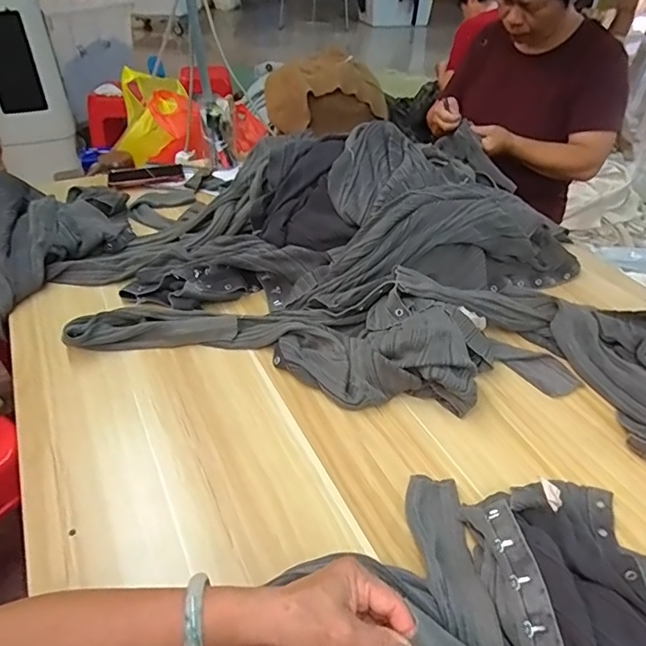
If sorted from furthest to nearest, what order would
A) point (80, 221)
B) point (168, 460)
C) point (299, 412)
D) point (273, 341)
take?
point (80, 221) → point (273, 341) → point (299, 412) → point (168, 460)

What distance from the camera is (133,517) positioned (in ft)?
1.75

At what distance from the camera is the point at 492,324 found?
0.75m

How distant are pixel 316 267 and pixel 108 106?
6.202 feet

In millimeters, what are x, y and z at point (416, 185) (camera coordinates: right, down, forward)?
(146, -215, 781)

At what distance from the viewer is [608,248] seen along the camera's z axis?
2.21 metres

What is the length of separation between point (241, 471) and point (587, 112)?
1070 millimetres

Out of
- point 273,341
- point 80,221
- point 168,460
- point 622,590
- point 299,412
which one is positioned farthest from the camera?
point 80,221

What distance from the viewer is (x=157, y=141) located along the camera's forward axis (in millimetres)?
1349

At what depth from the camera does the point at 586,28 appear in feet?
3.57

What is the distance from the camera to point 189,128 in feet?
4.12

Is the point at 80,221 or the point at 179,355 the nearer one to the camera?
the point at 179,355

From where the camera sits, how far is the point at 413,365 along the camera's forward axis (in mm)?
628

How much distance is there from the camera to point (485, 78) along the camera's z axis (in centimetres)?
123.7

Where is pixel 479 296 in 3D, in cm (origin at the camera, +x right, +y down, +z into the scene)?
(23.7, -3.9, 75.6)

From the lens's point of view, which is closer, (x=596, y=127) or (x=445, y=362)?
(x=445, y=362)

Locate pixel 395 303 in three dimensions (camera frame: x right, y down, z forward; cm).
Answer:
(10.0, -2.6, 68.8)

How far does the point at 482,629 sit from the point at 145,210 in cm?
90.9

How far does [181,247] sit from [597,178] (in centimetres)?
211.8

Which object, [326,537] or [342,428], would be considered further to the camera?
[342,428]

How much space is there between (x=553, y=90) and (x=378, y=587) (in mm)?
1162

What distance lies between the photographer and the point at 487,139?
3.606ft

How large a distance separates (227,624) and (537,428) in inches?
17.90
